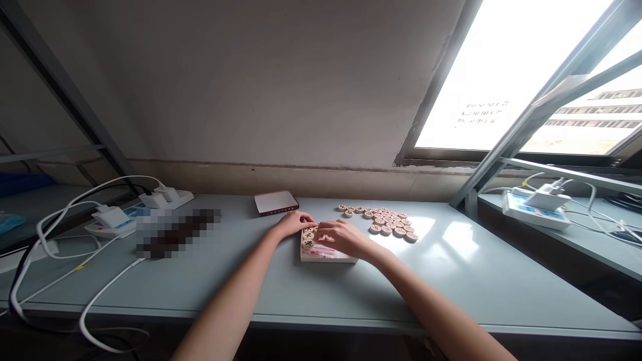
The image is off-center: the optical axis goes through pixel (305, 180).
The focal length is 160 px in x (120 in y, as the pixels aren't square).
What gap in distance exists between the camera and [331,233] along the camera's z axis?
1.005 feet

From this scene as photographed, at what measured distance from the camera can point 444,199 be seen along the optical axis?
0.592m

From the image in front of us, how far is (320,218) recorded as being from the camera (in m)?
0.447

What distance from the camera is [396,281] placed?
249mm

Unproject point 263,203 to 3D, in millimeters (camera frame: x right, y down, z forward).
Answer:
(-134, 96, 497)

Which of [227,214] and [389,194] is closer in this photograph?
[227,214]

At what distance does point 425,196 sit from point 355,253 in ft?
1.622

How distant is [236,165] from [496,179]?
95.9 centimetres

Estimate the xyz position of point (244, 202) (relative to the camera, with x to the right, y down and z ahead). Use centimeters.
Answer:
(-20.5, 9.7, 52.4)

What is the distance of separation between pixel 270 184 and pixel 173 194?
306mm

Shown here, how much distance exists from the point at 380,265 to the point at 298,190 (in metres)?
0.434

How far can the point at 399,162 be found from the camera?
0.555m

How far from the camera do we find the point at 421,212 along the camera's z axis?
2.051 feet

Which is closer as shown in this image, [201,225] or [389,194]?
[201,225]

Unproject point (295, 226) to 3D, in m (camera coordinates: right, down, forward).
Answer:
(-0.023, 0.140, 0.360)

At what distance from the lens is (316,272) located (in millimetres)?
303

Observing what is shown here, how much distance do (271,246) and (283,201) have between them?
0.677ft

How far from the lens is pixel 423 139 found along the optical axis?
5145mm

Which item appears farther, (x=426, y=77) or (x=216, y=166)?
(x=216, y=166)

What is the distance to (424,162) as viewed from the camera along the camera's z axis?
55.7 centimetres

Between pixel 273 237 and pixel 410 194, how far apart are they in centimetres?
55.8
